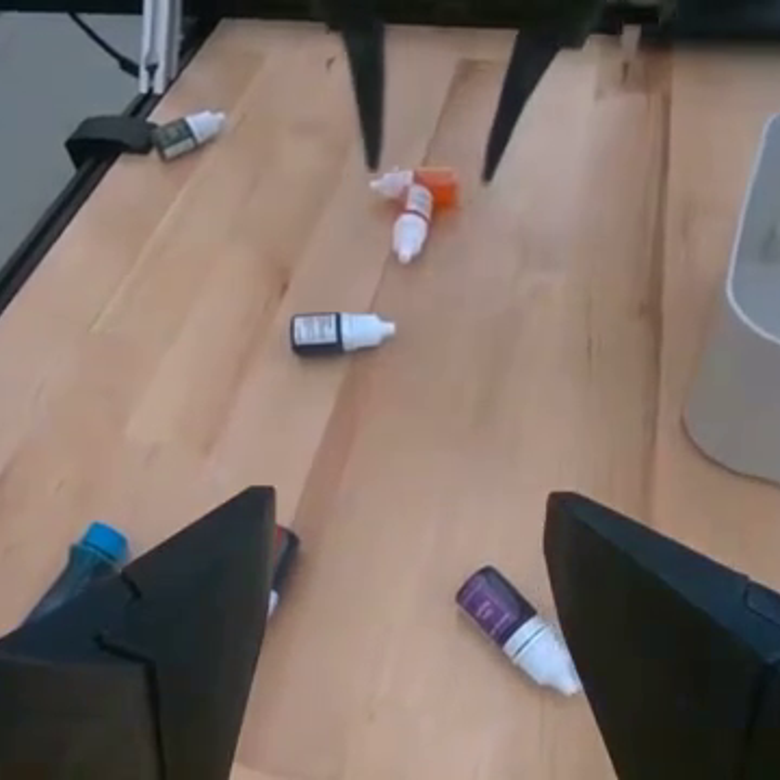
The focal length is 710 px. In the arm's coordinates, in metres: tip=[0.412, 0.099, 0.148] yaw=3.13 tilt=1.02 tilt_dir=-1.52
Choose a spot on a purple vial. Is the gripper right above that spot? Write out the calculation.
Purple vial: at (516, 618)
Spot straight below the gripper: (439, 741)
Error right in the image: about 0.029 m
Error up in the image: about 0.034 m
Image right, in the arm's axes = (cos(yaw), sin(yaw)) = (cos(3.13), sin(3.13)) = (-1.000, 0.012)
Image up, in the arm's axes = (-sin(yaw), cos(yaw)) = (-0.012, -1.000)
Move = error right * image right + error up * image up = 0.029 * (-1.000, 0.012) + 0.034 * (-0.012, -1.000) = (-0.029, -0.034) m
Goal = tip + move = (0.412, 0.099) + (-0.029, -0.034) = (0.383, 0.065) m
Length of the move = sqrt((-0.029)^2 + (-0.034)^2) = 0.045 m
Lined up (within 0.02 m)? 0.045 >= 0.02, so no
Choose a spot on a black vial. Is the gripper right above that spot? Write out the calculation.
Black vial: at (339, 332)
Spot straight below the gripper: (439, 741)
Error right in the image: about -0.035 m
Error up in the image: about 0.171 m
Image right, in the arm's axes = (cos(yaw), sin(yaw)) = (cos(3.13), sin(3.13)) = (-1.000, 0.012)
Image up, in the arm's axes = (-sin(yaw), cos(yaw)) = (-0.012, -1.000)
Move = error right * image right + error up * image up = -0.035 * (-1.000, 0.012) + 0.171 * (-0.012, -1.000) = (0.033, -0.171) m
Goal = tip + move = (0.412, 0.099) + (0.033, -0.171) = (0.445, -0.072) m
Length of the move = sqrt(0.033^2 + (-0.171)^2) = 0.174 m
Lined up (within 0.02 m)? 0.174 >= 0.02, so no
